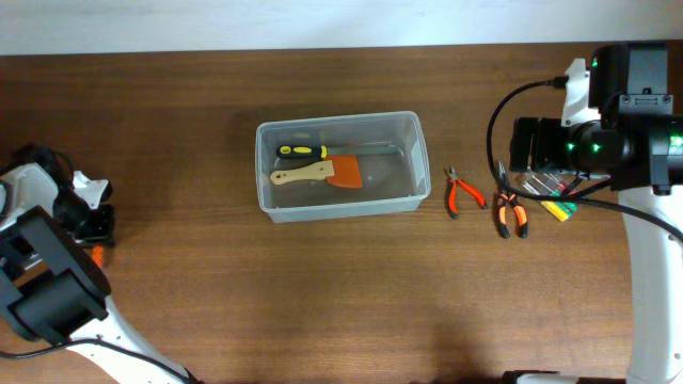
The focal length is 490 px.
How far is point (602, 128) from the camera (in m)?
0.44
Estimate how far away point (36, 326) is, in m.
0.52
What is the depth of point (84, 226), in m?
0.81
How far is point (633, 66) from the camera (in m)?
0.45
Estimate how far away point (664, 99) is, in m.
0.45
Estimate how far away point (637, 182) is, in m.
0.41
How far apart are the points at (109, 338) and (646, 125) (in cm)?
59.6
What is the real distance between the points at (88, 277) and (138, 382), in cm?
17.1
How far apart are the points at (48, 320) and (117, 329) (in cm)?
7.8
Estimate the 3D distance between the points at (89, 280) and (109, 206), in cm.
36.5
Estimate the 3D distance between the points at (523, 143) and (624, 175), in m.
0.18
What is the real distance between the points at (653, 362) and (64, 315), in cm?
57.2
